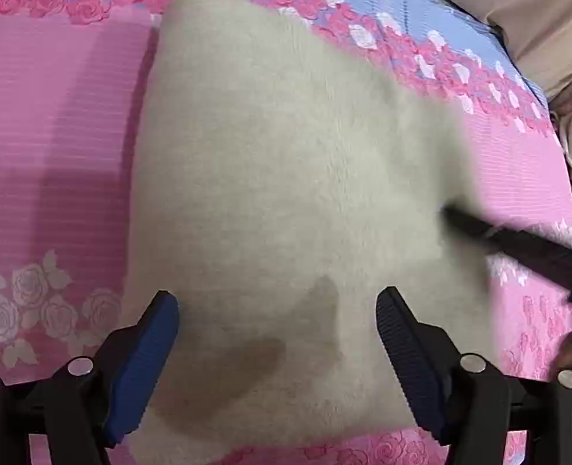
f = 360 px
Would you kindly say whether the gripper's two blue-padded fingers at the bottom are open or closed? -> Open
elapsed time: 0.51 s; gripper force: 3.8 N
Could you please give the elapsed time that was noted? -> 0.51 s
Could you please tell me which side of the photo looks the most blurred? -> The right side
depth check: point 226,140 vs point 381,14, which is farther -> Point 381,14
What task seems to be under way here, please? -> Folding or handling a piece of fabric
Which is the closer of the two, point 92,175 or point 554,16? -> Point 92,175
